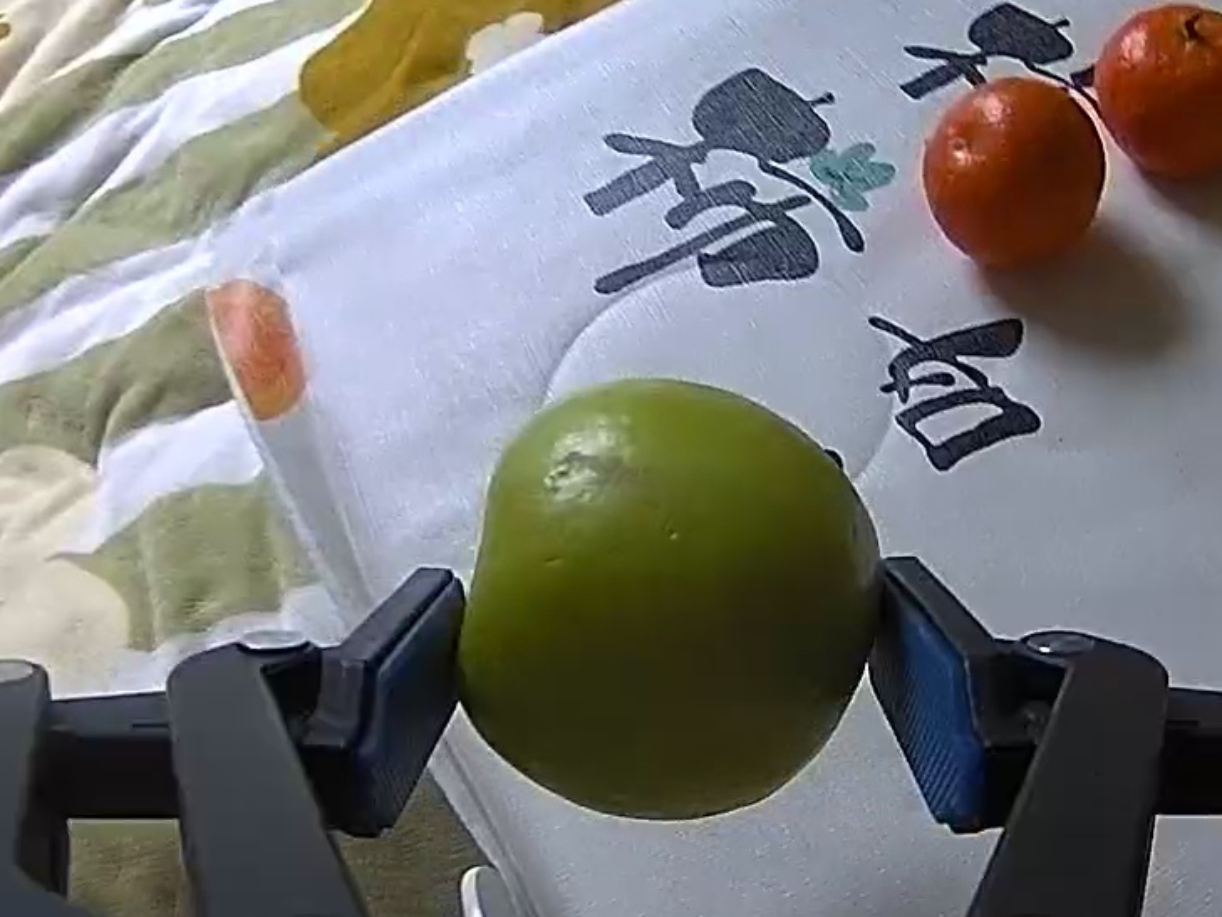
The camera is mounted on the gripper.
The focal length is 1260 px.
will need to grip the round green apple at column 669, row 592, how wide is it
It measures about 4.4 centimetres.

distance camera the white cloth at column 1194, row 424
The camera is 21.4 centimetres from the white cloth at column 1194, row 424.

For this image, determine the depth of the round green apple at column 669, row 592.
12.4 centimetres.

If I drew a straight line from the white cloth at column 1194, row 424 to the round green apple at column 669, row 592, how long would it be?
My estimate is 13.2 centimetres.

